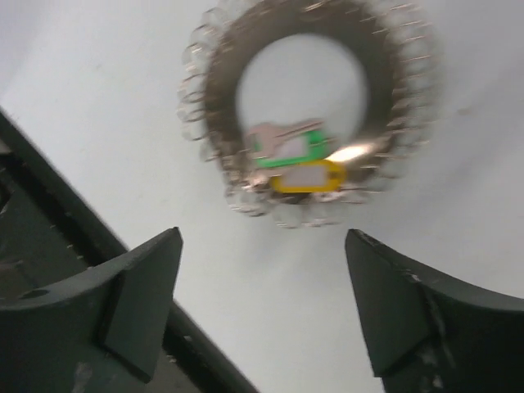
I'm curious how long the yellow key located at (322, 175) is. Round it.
about 0.05 m
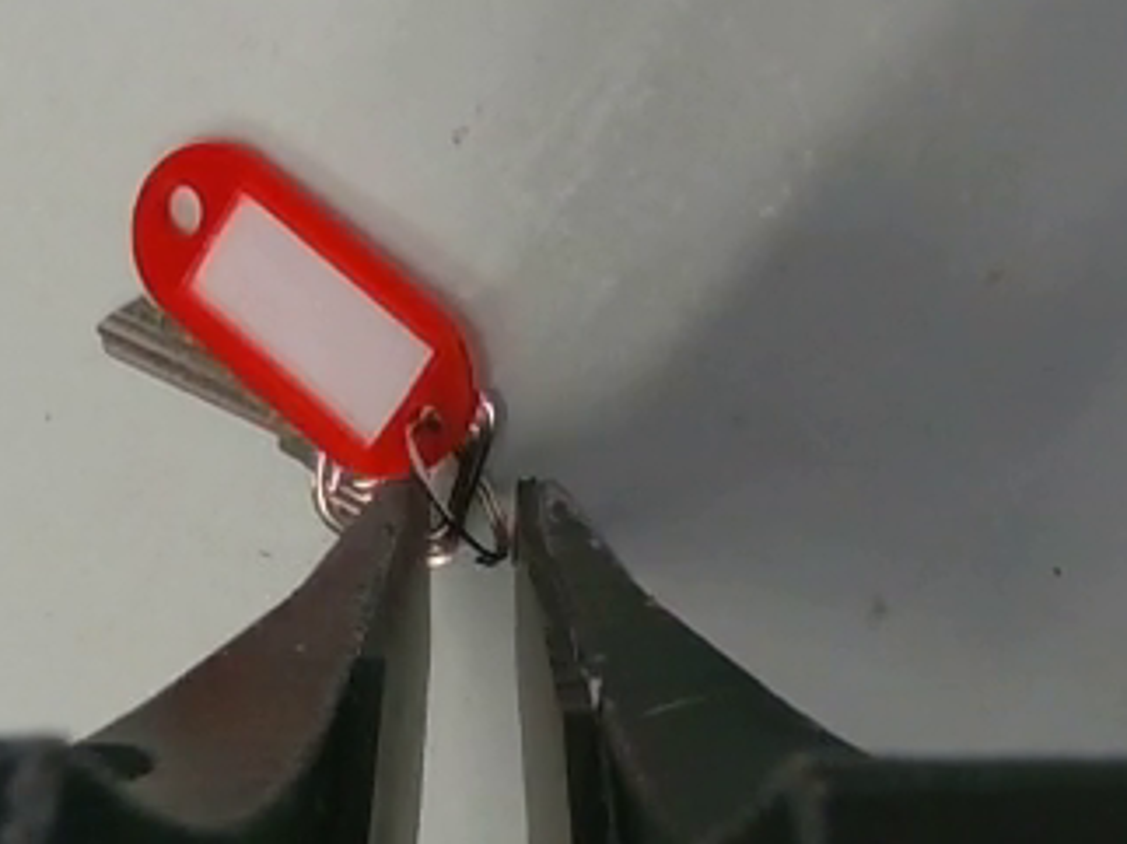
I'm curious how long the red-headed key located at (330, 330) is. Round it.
about 0.05 m
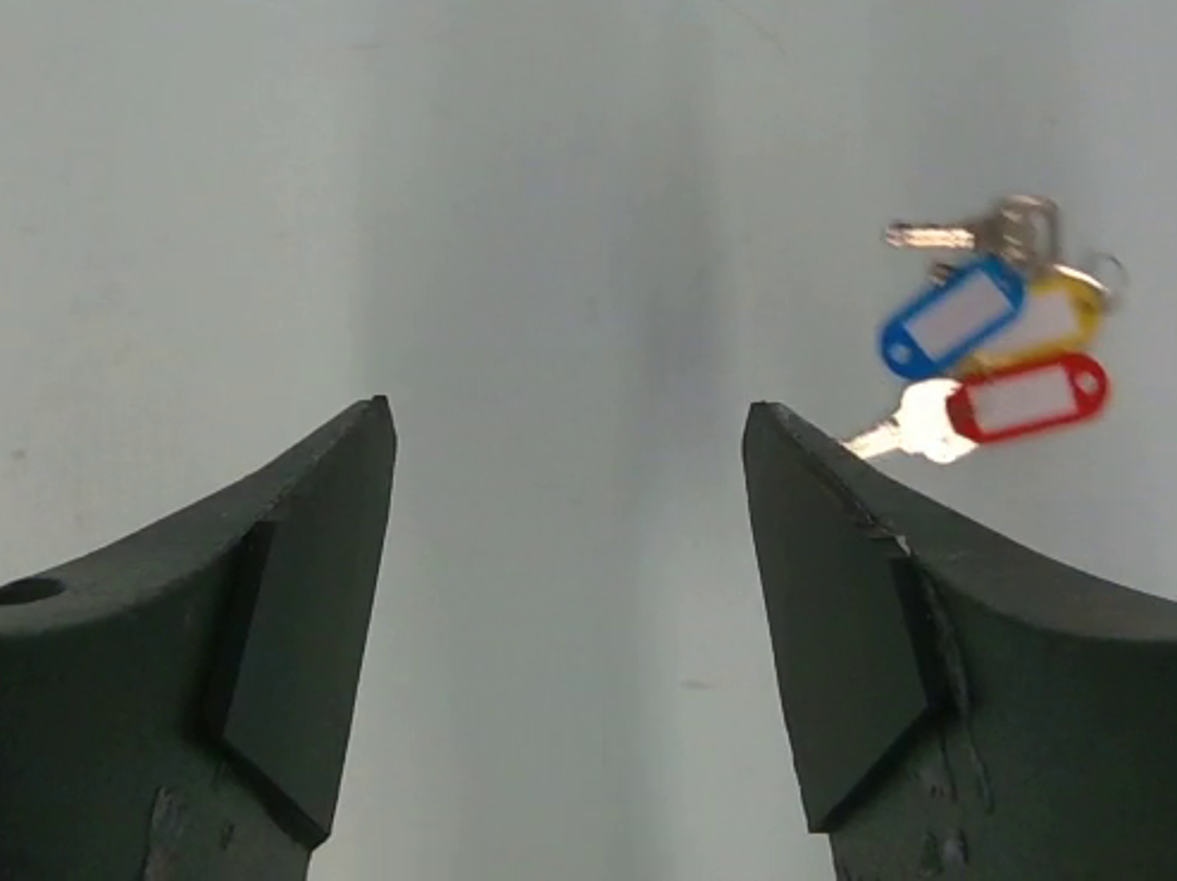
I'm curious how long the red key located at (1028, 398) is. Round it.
about 0.05 m
